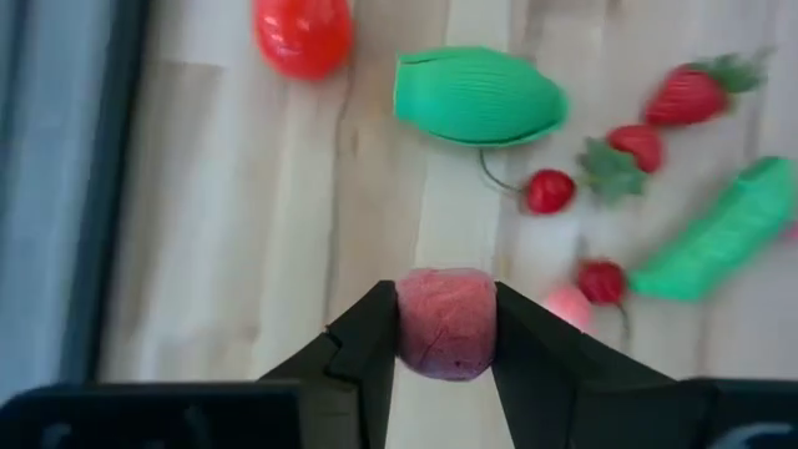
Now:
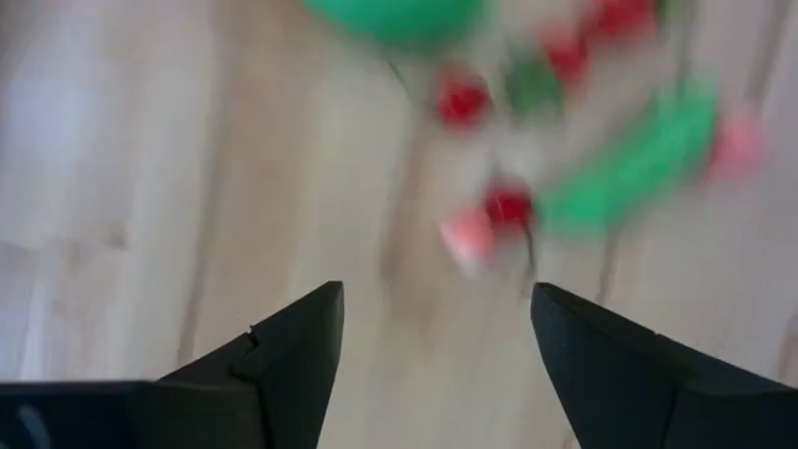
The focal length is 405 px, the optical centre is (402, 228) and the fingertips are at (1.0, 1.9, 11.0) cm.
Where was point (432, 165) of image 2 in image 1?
[522, 244]
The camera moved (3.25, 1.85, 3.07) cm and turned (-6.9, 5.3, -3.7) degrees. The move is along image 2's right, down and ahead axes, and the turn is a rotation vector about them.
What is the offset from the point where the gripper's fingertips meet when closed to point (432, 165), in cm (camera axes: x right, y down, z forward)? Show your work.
In image 1: (522, 244)
Lens distortion: small
With the camera's turn undone = (522, 244) rotated by (6.9, -5.3, 3.7) degrees = (483, 202)
Parallax in x = 483 - 432 = 51 px
Pixels from centre = 483 - 402 = 81 px
Depth = (focal length × move right - pixels from centre × move ahead) / parallax = (405 × 3.25 - 81 × 3.07) / 51 = (1316.25 - 248.67) / 51 = 1067.58 / 51 = 20.9 cm
Right of the camera = (x - centre x) × depth / focal length = (432 - 402) × 20.9 / 405 = 1.5 cm
Down from the camera = (y - centre y) × depth / focal length = (165 - 228) × 20.9 / 405 = -3.3 cm
From the fingertips = (right, down, depth) - fingertips = (1.5, -3.3, 20.9) - (1.0, 1.9, 11.0) = (0.5, -5.2, 9.9) cm
Is that point where the fingertips would close? no
